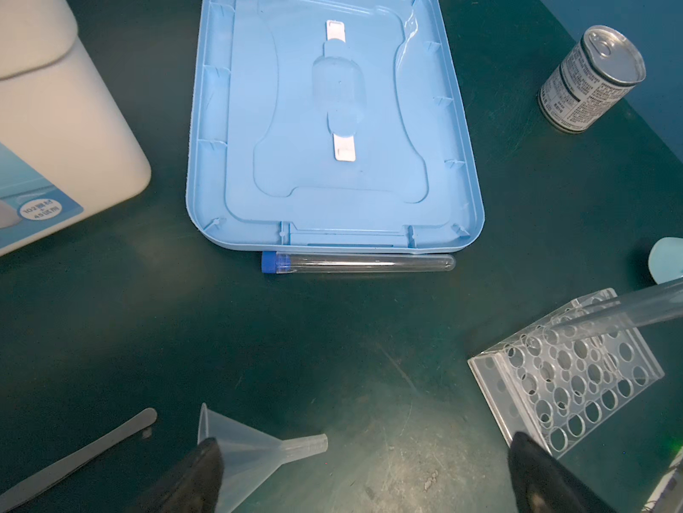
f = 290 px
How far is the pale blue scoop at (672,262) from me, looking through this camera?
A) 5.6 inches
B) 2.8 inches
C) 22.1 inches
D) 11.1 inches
D

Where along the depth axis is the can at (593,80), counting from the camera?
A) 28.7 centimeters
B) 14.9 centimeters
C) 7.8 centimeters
A

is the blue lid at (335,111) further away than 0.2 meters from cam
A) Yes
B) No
A

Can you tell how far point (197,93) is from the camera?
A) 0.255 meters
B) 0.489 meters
A

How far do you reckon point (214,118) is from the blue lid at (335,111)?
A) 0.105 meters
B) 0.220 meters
A

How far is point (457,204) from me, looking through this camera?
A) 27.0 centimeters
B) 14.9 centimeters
A

